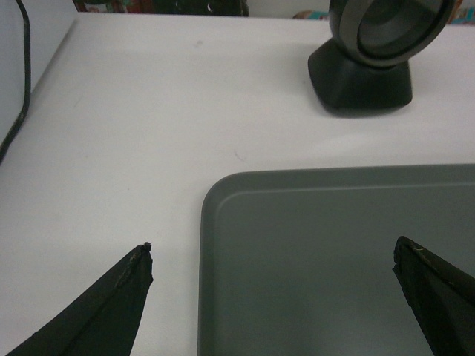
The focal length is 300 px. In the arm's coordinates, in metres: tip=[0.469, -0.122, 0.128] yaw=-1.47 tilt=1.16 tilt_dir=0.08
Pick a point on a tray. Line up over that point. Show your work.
Tray: pixel (297, 278)
Going straight down, the gripper lands at: (251, 320)
Gap right in the picture ~ 0.033 m
Gap up in the picture ~ 0.026 m
Picture right, in the arm's axes = (cos(yaw), sin(yaw)) = (cos(-1.47), sin(-1.47)) = (0.101, -0.995)
Picture up, in the arm's axes = (-sin(yaw), cos(yaw)) = (0.995, 0.101)
Move = gap right * picture right + gap up * picture up = 0.033 * (0.101, -0.995) + 0.026 * (0.995, 0.101) = (0.029, -0.030) m
Goal = tip + move = (0.469, -0.122) + (0.029, -0.030) = (0.498, -0.152) m
Distance to move = sqrt(0.029**2 + (-0.030)**2) = 0.042 m
Lined up to begin with (within 0.02 m)? 0.042 >= 0.02, so no
